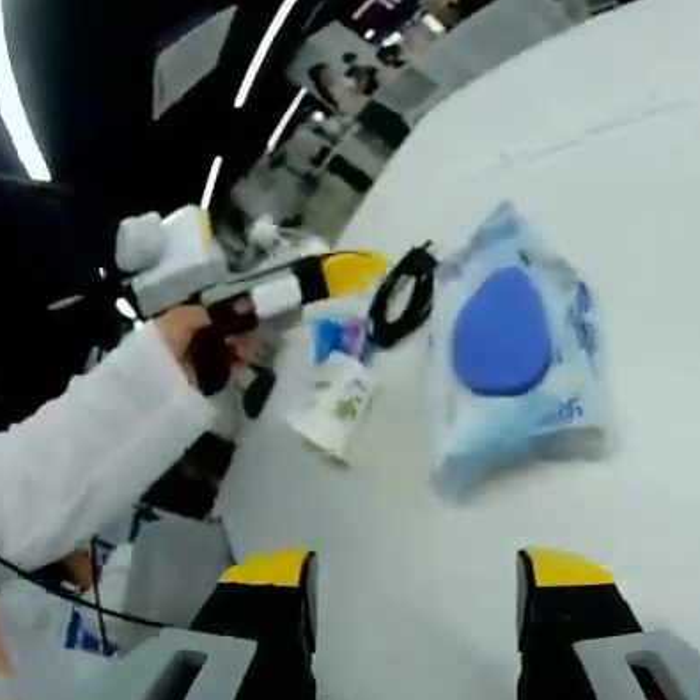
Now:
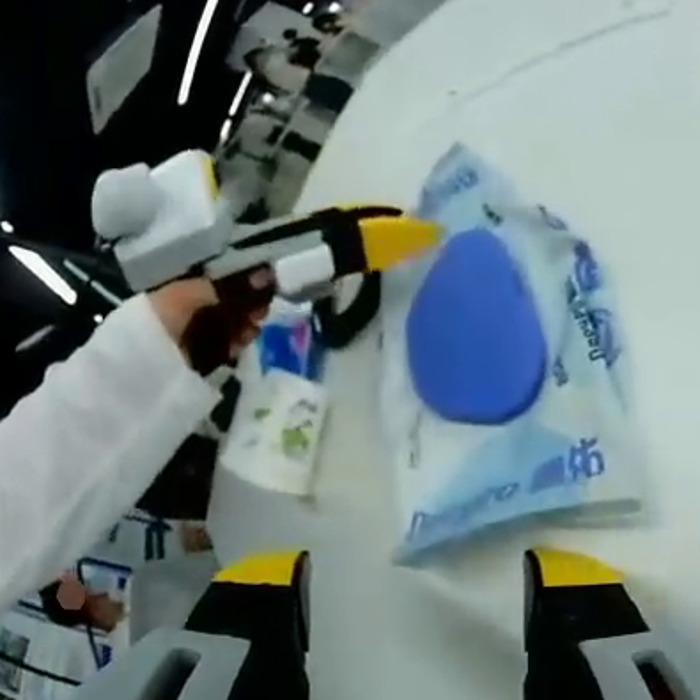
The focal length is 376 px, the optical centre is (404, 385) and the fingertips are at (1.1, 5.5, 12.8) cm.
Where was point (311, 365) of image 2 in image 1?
[362, 357]
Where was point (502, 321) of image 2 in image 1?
[523, 329]
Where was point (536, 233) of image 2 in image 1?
[553, 273]
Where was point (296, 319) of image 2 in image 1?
[349, 321]
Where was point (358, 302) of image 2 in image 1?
[407, 312]
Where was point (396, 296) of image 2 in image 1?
[444, 309]
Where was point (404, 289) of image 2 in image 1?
[451, 305]
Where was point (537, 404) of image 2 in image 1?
[540, 384]
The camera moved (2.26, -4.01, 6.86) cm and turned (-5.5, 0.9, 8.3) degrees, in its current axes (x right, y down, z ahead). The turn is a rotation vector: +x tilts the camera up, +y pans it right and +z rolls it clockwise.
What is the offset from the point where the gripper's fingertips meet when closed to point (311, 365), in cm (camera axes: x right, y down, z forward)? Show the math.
In image 1: (362, 357)
Lens distortion: small
Without the rotation = (362, 357) rotated by (5.5, -0.9, -8.3) degrees = (349, 327)
Disparity in x = 349 - 311 = 38 px
Pixels from centre = 349 - 404 = -55 px
Depth = (focal length * move right - pixels from centre * move ahead) / disparity = (376 * 2.26 - (-55) * 6.86) / 38 = (849.76 - (-377.3)) / 38 = 1227.06 / 38 = 32.3 cm
Right of the camera ~ -8.3 cm
Down from the camera ~ -1.8 cm
Offset = (right, down, depth) - fingertips = (-8.3, -1.8, 32.3) - (1.1, 5.5, 12.8) = (-9.4, -7.3, 19.5) cm
Between the fingers? no
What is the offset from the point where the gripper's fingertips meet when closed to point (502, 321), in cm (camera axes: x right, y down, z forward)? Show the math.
In image 1: (523, 329)
Lens distortion: small
Without the rotation = (523, 329) rotated by (5.5, -0.9, -8.3) degrees = (507, 275)
Disparity in y = 275 - 321 = -46 px
Pixels from centre = 275 - 385 = -110 px
Depth = (focal length * move down - pixels from centre * move ahead) / disparity = (376 * (-4.01) - (-110) * 6.86) / (-46) = (-1507.76 - (-754.6)) / (-46) = -753.16 / (-46) = 16.4 cm
Right of the camera ~ 4.4 cm
Down from the camera ~ -2.9 cm
Offset = (right, down, depth) - fingertips = (4.4, -2.9, 16.4) - (1.1, 5.5, 12.8) = (3.3, -8.4, 3.6) cm
Between the fingers? no
